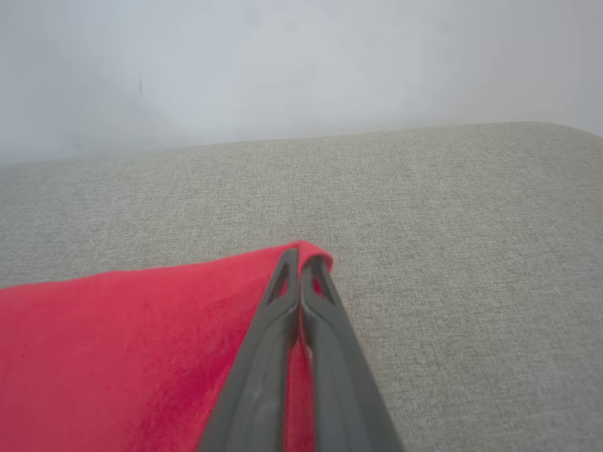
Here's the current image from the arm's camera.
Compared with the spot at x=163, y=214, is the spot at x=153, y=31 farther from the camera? yes
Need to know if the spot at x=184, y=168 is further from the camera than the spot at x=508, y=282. yes
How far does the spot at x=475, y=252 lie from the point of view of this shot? ~166 mm
